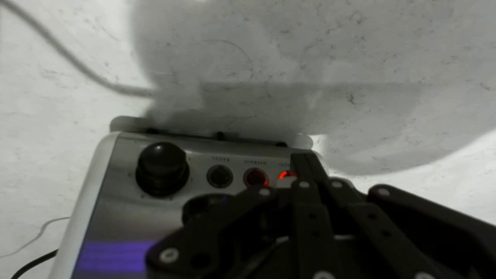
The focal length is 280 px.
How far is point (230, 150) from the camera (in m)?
0.189
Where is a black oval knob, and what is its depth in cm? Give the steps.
Location: (162, 169)
Endpoints: (162, 142), (162, 196)
Size in the image = 196 - 142 = 54 px
Real size: about 3.0 cm
Depth = focal length * real size / size in the image = 280 * 3.0 / 54 = 15.6 cm
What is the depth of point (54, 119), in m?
0.207
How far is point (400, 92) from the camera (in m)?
0.190
